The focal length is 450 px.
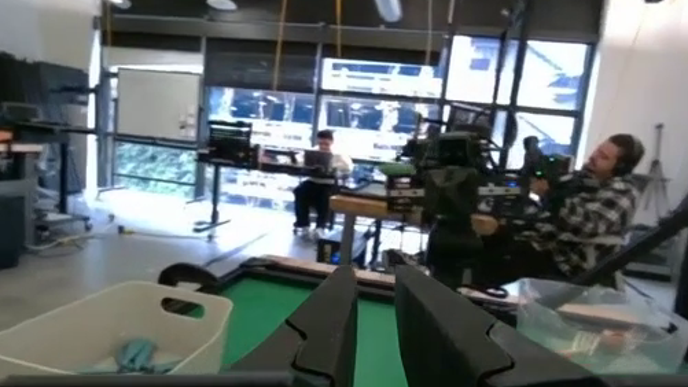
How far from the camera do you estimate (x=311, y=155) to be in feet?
15.509

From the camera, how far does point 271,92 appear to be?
4795 millimetres

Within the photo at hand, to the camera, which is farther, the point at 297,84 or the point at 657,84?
the point at 297,84

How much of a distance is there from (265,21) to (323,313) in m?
5.086

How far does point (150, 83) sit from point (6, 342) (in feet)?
16.945

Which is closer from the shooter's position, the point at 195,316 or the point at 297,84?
the point at 195,316

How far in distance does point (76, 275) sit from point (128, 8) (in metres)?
3.281

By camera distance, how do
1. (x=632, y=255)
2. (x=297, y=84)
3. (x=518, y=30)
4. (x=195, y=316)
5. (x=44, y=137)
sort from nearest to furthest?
(x=195, y=316), (x=632, y=255), (x=44, y=137), (x=518, y=30), (x=297, y=84)

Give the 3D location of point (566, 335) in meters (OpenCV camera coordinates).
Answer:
(0.295, 0.189, 0.588)

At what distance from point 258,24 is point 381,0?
1330 mm

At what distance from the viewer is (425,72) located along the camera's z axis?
14.951 ft

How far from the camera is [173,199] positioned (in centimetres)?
501.3

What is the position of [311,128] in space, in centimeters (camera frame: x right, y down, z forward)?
(-35.6, -69.0, 476.4)

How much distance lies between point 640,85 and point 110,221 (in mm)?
5218

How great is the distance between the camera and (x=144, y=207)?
4964 millimetres

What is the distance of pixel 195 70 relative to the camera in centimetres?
488.6

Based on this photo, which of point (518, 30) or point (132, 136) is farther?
point (132, 136)

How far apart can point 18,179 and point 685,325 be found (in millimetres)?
4114

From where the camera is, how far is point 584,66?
4242mm

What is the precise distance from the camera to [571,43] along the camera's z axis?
4.254m

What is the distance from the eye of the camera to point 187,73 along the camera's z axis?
4898 mm

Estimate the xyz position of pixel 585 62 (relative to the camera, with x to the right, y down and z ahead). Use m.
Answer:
(2.263, -1.228, 4.240)

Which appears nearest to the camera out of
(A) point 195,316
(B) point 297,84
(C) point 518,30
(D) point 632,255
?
(A) point 195,316
